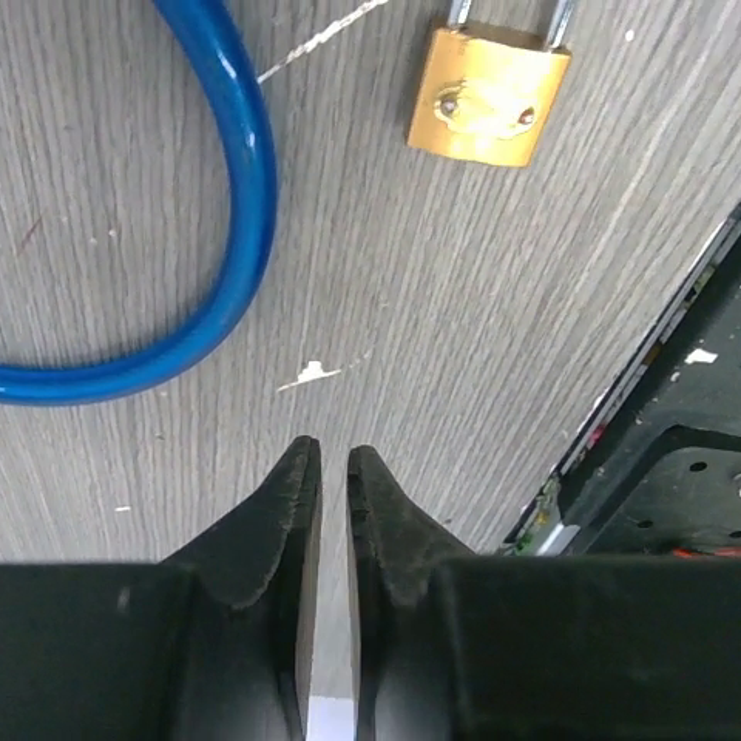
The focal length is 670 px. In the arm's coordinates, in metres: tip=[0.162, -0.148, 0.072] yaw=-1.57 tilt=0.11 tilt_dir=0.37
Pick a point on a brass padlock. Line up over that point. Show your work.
Brass padlock: pixel (496, 68)
Spot straight below the gripper: (339, 284)
Offset right in the image ~ 0.032 m
Offset up in the image ~ 0.067 m
Image right, in the arm's axes = (cos(yaw), sin(yaw)) = (cos(-1.57), sin(-1.57)) = (0.001, -1.000)
Image up, in the arm's axes = (-sin(yaw), cos(yaw)) = (1.000, 0.001)
Move = offset right * image right + offset up * image up = 0.032 * (0.001, -1.000) + 0.067 * (1.000, 0.001) = (0.067, -0.032) m
Target = tip + move = (0.162, -0.148) + (0.067, -0.032) = (0.229, -0.180) m
Distance to move = sqrt(0.067**2 + (-0.032)**2) = 0.074 m
Lined up to begin with (within 0.02 m)? 0.074 >= 0.02, so no
